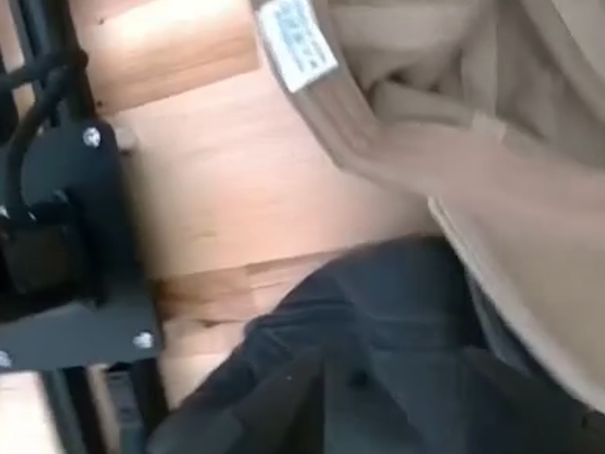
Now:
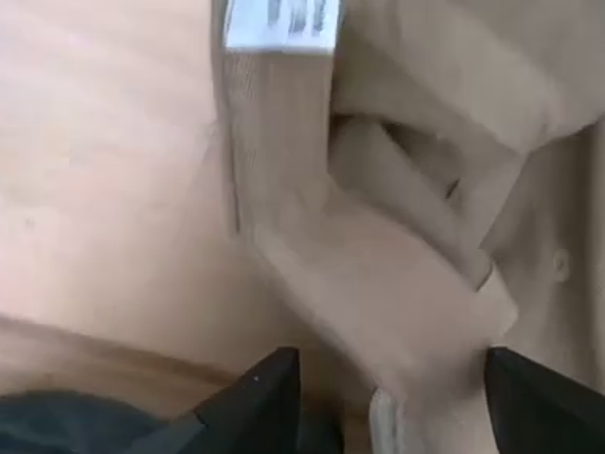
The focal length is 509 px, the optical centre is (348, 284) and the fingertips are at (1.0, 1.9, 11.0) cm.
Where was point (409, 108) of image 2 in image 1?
[388, 70]
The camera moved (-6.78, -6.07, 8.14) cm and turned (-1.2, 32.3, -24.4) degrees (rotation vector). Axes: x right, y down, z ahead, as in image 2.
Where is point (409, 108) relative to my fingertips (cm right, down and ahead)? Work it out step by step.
In image 1: (388, 70)
Lens distortion: small
With the camera's turn undone = (388, 70) rotated by (1.2, -32.3, 24.4) degrees = (191, 17)
Parallax in x = 191 - 409 = -218 px
Pixels from centre = 191 - 348 = -157 px
Depth = (focal length * move right - pixels from centre * move ahead) / parallax = (509 * (-6.78) - (-157) * 8.14) / (-218) = (-3451.02 - (-1277.98)) / (-218) = -2173.04 / (-218) = 10.0 cm
Right of the camera = (x - centre x) * depth / focal length = (409 - 348) * 10.0 / 509 = 1.2 cm
Down from the camera = (y - centre y) * depth / focal length = (108 - 284) * 10.0 / 509 = -3.5 cm
From the fingertips = (right, down, depth) - fingertips = (1.2, -3.5, 10.0) - (1.0, 1.9, 11.0) = (0.2, -5.4, -1.0) cm
Between the fingers? no
